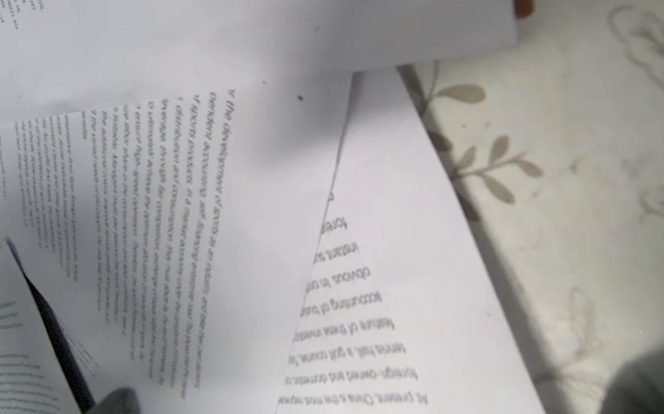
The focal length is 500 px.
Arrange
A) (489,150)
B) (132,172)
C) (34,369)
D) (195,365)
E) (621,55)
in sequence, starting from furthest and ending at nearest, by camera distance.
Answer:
1. (34,369)
2. (195,365)
3. (132,172)
4. (489,150)
5. (621,55)

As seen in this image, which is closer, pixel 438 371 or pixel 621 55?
pixel 621 55

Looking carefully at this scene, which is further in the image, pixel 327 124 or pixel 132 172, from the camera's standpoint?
pixel 132 172

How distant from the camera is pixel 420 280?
0.375ft

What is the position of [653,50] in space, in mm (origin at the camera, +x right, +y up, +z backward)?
(47, 21, -68)

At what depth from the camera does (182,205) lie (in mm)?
165

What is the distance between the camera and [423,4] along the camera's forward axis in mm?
88

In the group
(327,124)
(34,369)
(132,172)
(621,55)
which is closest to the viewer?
(621,55)

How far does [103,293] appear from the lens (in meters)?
0.234

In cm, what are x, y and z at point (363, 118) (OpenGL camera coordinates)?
(0.7, 1.8, -10.7)

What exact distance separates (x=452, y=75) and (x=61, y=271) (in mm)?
230

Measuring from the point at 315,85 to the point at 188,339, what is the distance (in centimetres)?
12.1

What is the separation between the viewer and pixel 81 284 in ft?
0.810

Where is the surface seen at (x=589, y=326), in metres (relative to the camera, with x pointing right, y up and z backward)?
(0.047, -0.020, -0.092)

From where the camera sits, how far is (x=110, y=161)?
0.185 m

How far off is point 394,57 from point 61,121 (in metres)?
0.155

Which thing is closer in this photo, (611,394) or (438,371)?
(611,394)

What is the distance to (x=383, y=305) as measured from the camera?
0.125 metres

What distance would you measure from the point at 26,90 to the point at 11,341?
20.2 centimetres

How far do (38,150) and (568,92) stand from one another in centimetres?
21.8

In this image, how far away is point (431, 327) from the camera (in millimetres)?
118

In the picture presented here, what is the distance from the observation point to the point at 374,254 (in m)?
0.120

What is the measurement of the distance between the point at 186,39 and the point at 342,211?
0.060m
